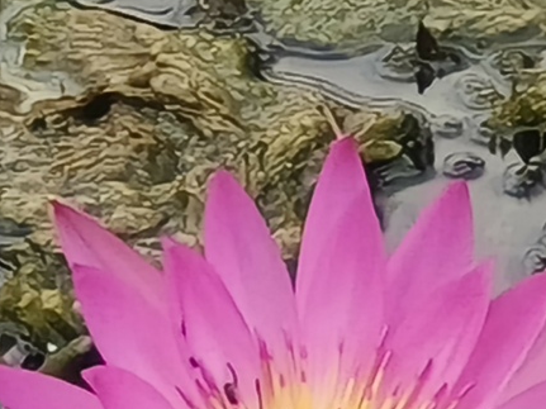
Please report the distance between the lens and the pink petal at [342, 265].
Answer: 38.5 centimeters
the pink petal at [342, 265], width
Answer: 1.5 centimeters
